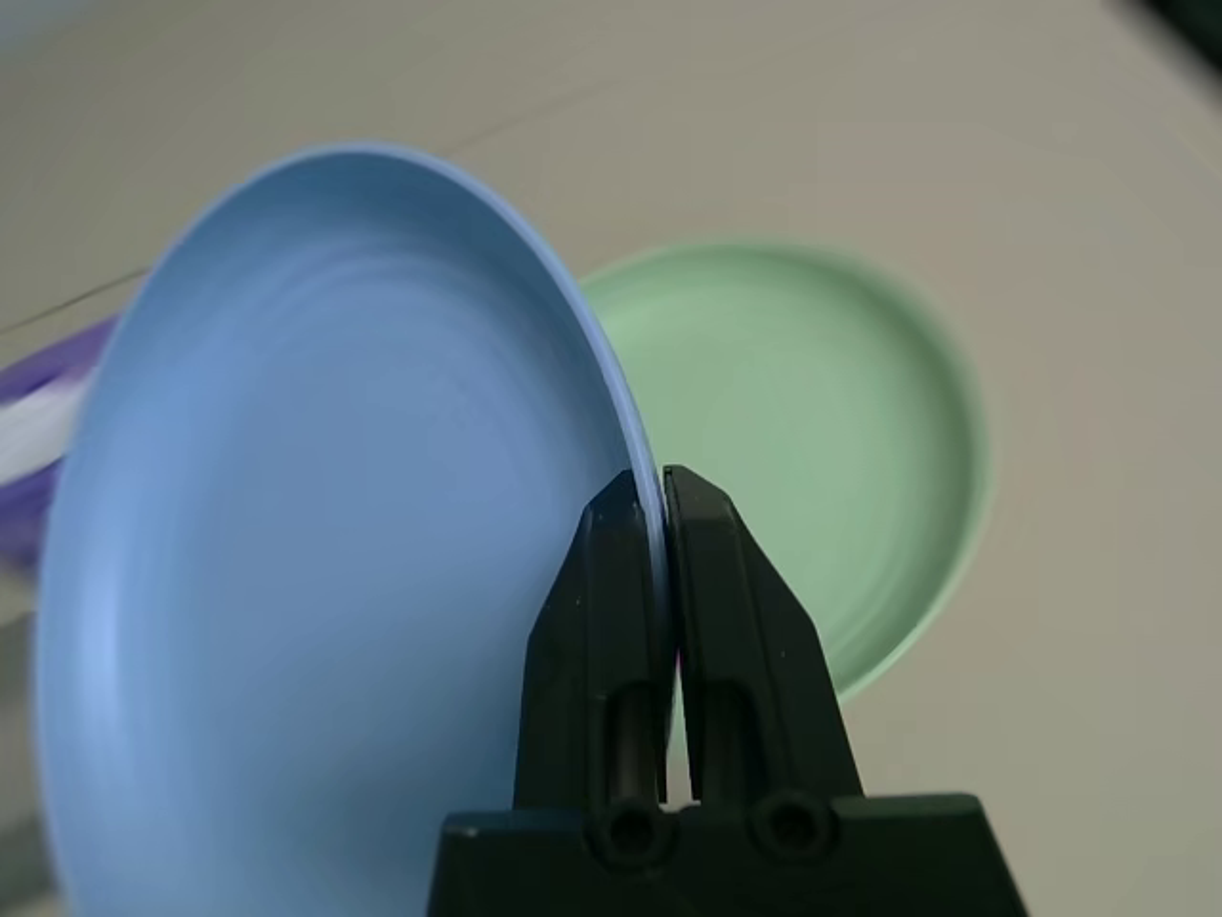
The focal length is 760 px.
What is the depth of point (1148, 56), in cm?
29.8
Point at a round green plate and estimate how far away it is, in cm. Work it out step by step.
Position in the image: (823, 440)
Edge pixels: (685, 247), (948, 592)
Apparent span = sqrt((948 - 685)^2 + (592 - 247)^2) = 434 px
Real span: about 15.8 cm
Distance from the camera = focal length * real span / apparent span = 760 * 15.8 / 434 = 27.7 cm
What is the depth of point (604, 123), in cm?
38.9
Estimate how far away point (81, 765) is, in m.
0.18
